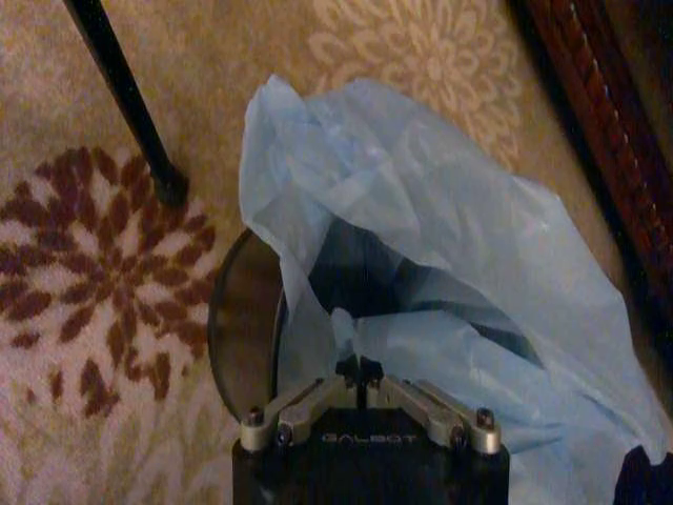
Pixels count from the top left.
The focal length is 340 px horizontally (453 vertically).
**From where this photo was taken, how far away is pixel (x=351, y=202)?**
~17.8 cm

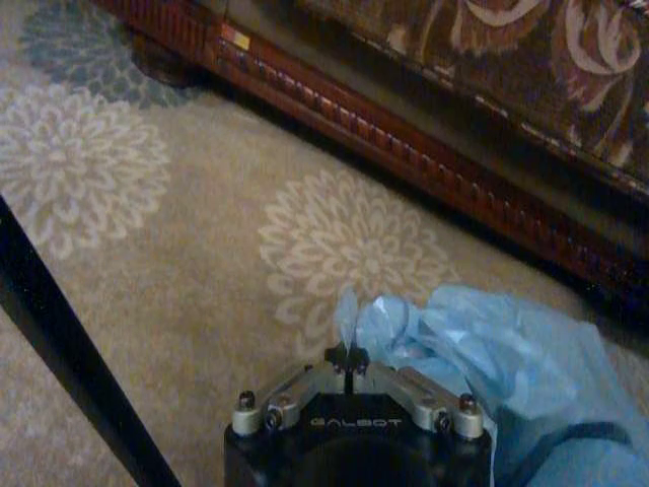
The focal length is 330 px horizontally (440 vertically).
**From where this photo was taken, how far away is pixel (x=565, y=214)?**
~71.5 cm

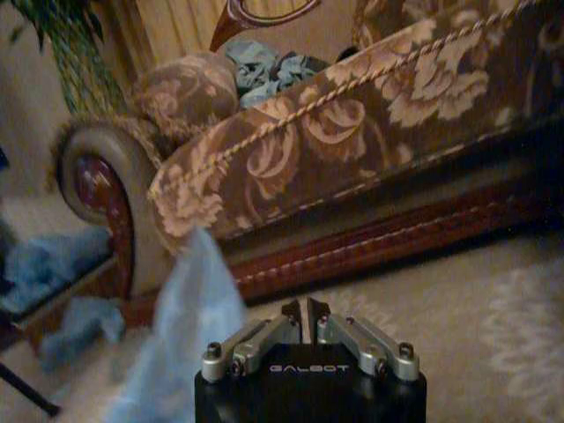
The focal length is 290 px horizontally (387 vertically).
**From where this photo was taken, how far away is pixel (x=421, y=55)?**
~57.3 cm

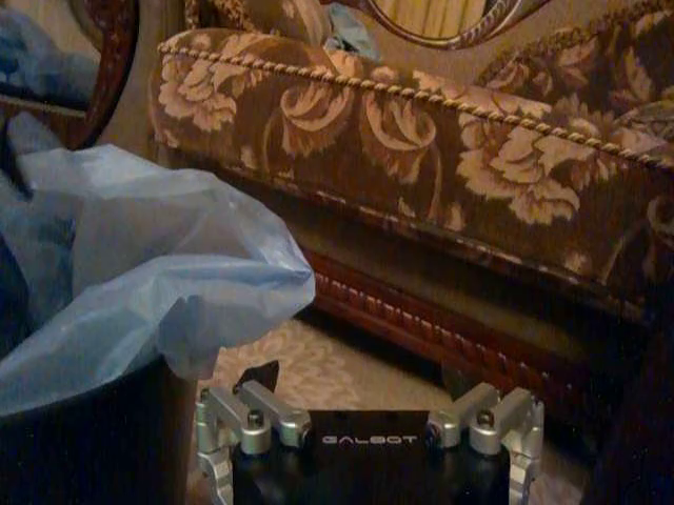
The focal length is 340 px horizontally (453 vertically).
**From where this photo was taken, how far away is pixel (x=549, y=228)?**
~52.9 cm

